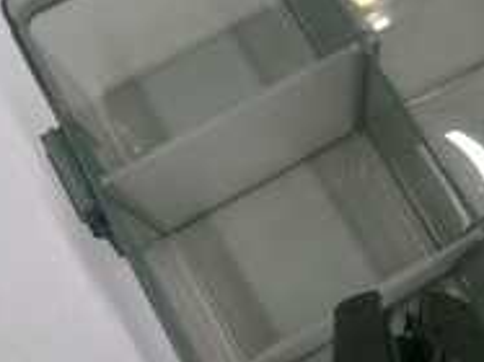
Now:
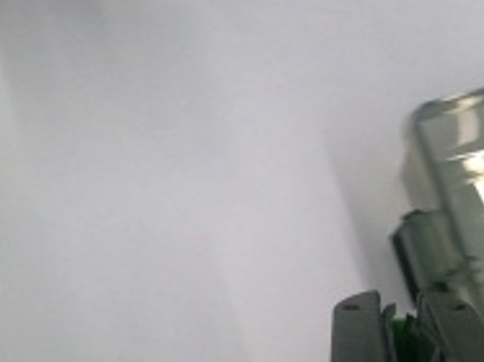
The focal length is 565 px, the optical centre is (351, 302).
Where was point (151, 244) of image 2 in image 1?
out of view
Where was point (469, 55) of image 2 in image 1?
out of view
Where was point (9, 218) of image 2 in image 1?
out of view
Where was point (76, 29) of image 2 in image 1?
out of view
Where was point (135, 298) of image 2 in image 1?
out of view
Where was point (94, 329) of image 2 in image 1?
out of view
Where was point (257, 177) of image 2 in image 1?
out of view
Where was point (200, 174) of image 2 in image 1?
out of view
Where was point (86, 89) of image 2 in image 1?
out of view
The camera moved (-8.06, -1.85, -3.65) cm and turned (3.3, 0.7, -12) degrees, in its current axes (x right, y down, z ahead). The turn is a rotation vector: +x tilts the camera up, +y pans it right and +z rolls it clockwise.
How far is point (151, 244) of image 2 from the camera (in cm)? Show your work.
In image 1: out of view, so can't triangulate
Depth ~ 19.2 cm
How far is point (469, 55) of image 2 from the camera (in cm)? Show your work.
In image 1: out of view, so can't triangulate
Depth ~ 21.2 cm
